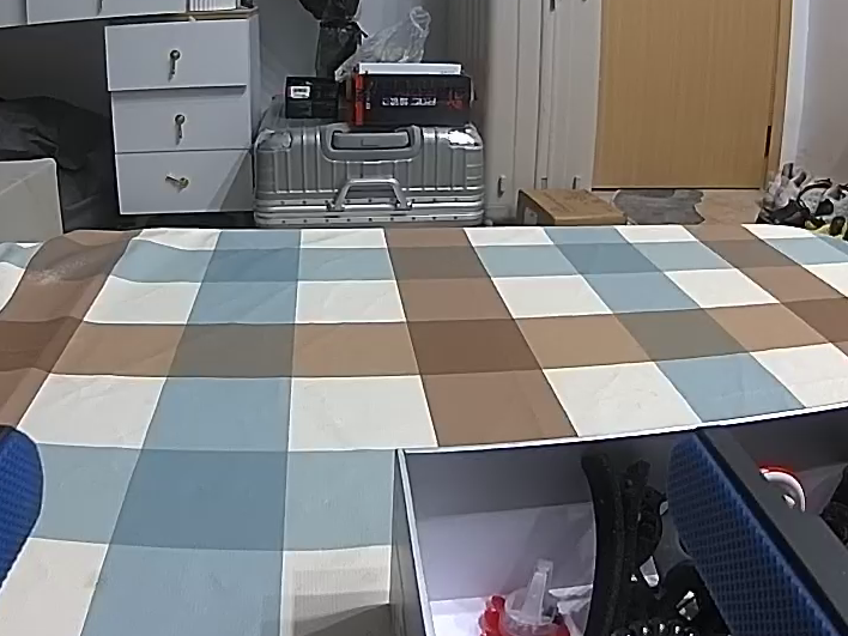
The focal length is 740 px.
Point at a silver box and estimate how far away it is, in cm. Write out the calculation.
Pixel: (315, 171)
Edge pixels: (254, 174), (484, 174)
Size in the image = 484 − 254 = 230 px
Actual size ≈ 47.0 cm
Distance = focal length × actual size ÷ size in the image = 740 × 47.0 ÷ 230 = 151.2 cm
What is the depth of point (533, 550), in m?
0.208
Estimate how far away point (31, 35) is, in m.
1.968
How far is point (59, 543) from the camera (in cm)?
23.7
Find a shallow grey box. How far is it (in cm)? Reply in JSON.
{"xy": [474, 513], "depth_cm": 20.8}
